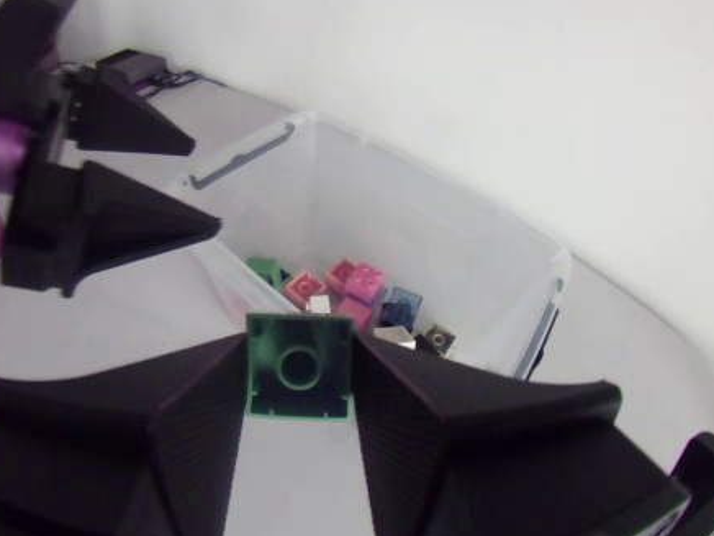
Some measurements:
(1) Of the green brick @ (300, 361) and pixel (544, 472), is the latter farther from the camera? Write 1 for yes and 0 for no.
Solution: 0
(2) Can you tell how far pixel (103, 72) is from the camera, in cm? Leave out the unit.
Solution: 15.5
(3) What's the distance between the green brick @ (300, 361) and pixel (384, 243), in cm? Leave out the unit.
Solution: 27.6
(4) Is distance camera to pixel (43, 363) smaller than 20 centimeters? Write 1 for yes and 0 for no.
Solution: 0
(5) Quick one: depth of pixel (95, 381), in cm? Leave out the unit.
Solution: 5.1
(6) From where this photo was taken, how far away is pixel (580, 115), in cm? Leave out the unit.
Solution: 39.5
